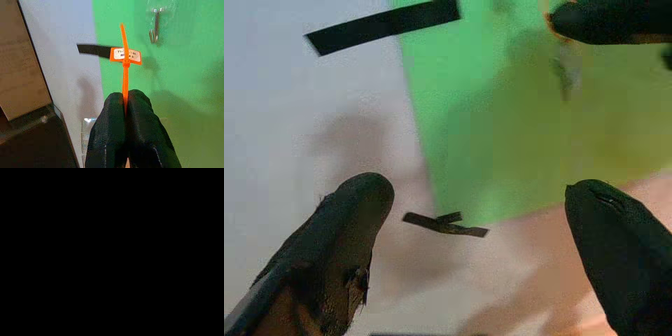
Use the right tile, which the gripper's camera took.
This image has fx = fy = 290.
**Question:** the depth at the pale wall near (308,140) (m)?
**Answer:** It's roughly 0.247 m from the lens.

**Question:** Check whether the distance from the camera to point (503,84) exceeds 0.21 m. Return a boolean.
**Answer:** True

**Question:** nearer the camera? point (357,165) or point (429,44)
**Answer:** The nearer one is point (429,44).

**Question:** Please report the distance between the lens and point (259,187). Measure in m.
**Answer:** 0.261 m from the camera.

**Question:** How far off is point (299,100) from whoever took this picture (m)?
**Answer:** Somewhere near 0.227 m.

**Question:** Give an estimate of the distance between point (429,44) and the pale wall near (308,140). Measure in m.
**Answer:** Straight line: 0.132 m.

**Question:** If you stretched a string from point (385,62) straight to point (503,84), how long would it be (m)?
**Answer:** It's about 0.106 m.

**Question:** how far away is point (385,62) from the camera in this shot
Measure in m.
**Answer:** Its depth is about 0.227 m.

